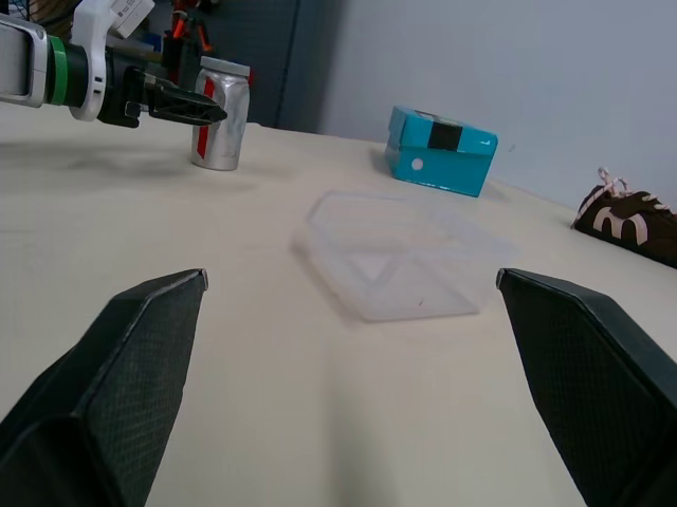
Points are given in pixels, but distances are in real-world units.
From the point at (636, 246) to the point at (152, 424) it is 63 centimeters.
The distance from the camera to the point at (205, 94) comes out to 42 centimeters.
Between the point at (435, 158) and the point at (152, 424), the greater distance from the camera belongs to the point at (435, 158).
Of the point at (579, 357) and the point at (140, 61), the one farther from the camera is the point at (140, 61).
